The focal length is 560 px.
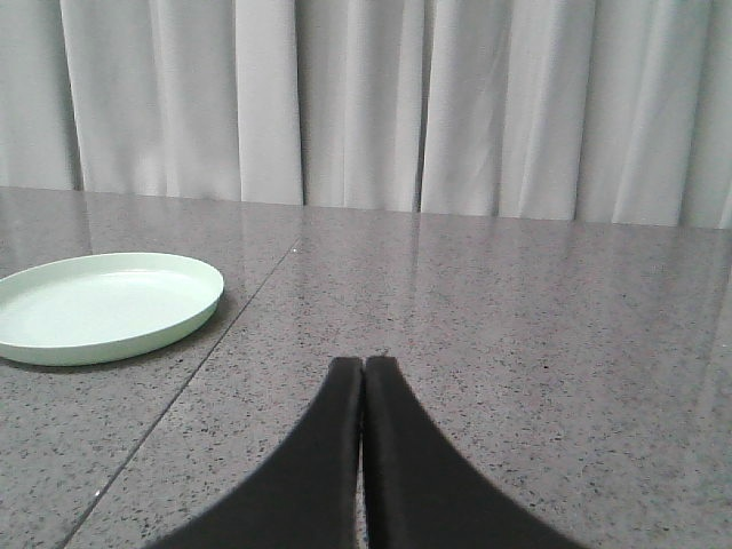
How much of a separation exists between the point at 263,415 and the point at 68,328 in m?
0.193

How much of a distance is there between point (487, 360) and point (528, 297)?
13.1 cm

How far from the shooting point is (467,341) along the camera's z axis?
40.4cm

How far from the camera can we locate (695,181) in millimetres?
756

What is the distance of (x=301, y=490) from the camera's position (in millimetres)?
69

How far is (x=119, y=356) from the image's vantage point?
0.374 metres

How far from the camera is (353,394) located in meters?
0.097

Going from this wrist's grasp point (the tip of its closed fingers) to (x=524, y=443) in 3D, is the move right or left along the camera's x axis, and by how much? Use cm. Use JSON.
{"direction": "right", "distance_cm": 8.2}

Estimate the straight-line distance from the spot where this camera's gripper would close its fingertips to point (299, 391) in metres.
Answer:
0.227

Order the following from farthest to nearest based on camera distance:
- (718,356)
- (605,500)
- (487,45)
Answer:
(487,45)
(718,356)
(605,500)

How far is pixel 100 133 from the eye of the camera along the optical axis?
31.85 inches

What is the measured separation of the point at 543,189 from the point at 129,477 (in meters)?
0.641

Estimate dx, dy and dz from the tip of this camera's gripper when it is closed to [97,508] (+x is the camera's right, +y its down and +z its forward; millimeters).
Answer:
(-117, 81, 129)

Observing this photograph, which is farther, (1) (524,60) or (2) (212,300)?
(1) (524,60)

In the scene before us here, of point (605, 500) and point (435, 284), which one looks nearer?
point (605, 500)

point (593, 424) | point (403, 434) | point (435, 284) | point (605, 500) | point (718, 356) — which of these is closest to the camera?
point (403, 434)

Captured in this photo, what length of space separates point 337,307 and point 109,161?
21.04 inches

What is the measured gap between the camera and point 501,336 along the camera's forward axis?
414 mm

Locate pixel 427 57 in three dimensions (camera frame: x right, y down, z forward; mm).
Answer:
(83, -265, 757)

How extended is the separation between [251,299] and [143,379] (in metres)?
0.137

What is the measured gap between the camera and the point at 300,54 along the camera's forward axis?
751 mm

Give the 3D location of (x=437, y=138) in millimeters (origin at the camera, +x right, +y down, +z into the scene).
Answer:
(98, -158, 763)

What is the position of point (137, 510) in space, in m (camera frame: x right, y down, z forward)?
(-0.099, 0.111, 0.248)

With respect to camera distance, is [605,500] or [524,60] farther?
[524,60]

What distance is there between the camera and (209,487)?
26.0 centimetres

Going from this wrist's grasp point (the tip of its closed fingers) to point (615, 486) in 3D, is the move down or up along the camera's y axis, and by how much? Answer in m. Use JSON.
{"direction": "down", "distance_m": 0.078}

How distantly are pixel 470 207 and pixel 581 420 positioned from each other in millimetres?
498
